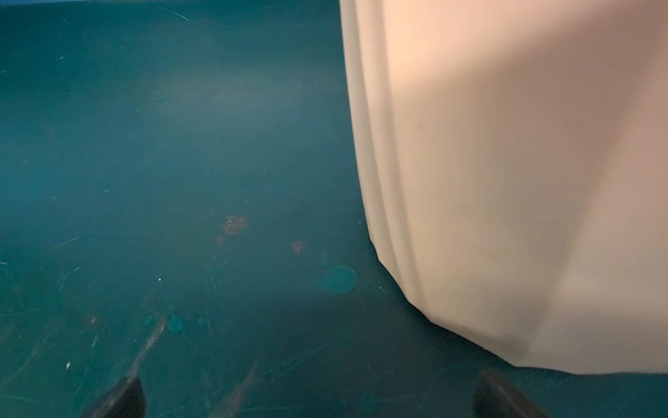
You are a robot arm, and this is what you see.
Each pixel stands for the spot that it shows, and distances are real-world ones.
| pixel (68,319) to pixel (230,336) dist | 86 millimeters. |
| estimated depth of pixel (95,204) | 200 millimeters. |
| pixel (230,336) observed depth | 160 millimeters. |
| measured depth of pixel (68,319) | 159 millimeters. |
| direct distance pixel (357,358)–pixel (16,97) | 343 millimeters. |
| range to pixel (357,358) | 158 millimeters. |
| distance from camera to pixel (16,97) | 261 millimeters. |
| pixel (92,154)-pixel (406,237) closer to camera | Pixel (406,237). |
